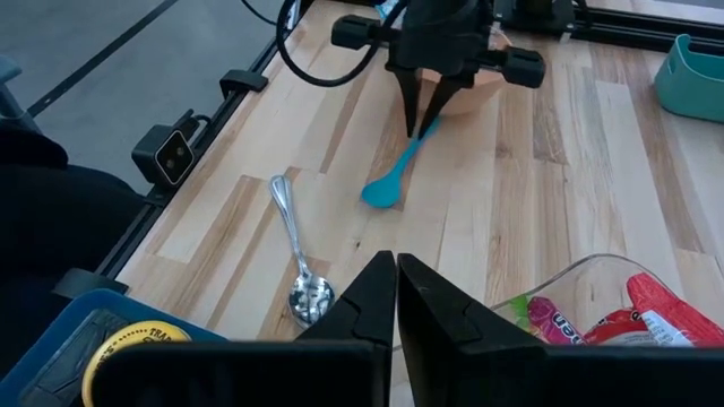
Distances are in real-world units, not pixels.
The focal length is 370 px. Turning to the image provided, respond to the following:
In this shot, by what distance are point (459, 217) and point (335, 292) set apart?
0.481 ft

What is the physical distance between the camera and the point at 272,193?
38.1 centimetres

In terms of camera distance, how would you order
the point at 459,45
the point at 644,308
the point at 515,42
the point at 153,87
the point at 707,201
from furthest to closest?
the point at 153,87, the point at 515,42, the point at 707,201, the point at 459,45, the point at 644,308

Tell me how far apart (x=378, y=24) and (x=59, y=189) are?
430mm

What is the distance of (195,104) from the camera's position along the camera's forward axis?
5.763 feet

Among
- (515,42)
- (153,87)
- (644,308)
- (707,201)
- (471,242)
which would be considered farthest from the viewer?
(153,87)

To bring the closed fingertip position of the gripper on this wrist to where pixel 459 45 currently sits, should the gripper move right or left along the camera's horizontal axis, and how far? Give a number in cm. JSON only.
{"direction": "right", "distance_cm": 5.8}

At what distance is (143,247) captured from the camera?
342 millimetres

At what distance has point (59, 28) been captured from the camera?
2.133 metres

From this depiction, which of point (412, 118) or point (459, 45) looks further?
point (412, 118)

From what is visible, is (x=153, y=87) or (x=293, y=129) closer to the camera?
(x=293, y=129)

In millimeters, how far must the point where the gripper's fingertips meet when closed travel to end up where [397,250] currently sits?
241

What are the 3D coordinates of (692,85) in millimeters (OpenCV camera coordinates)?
(400, -145, 439)

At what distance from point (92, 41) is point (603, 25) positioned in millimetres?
2508

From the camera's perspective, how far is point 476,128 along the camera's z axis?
450 mm

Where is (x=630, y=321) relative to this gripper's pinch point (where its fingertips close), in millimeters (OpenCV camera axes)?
(144, 49, 100)

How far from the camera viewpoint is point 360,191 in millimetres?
388

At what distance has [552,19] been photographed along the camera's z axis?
56.8cm

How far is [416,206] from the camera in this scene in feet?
1.242

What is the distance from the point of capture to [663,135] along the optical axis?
0.452 meters

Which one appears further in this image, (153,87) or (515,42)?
(153,87)

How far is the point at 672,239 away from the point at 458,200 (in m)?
0.213

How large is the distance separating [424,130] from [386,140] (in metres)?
0.076

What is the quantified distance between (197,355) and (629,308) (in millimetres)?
248

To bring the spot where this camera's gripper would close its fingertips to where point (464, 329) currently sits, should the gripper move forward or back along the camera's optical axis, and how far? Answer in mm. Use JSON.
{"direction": "back", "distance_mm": 48}

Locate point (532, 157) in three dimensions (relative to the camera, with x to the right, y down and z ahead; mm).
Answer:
(197, -55, 423)

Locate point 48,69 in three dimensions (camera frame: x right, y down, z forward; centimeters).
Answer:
(-164.7, -71.2, 190.6)
